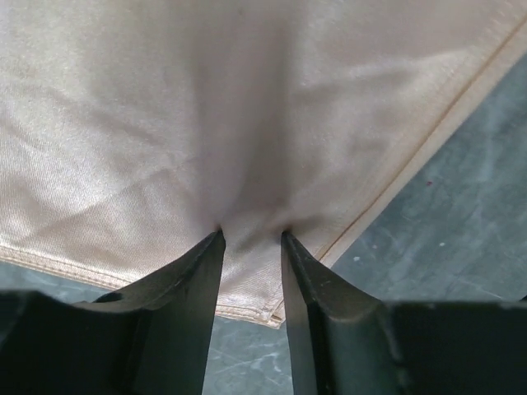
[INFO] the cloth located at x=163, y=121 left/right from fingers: 3.1 cm to the left
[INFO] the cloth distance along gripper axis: 1.6 cm
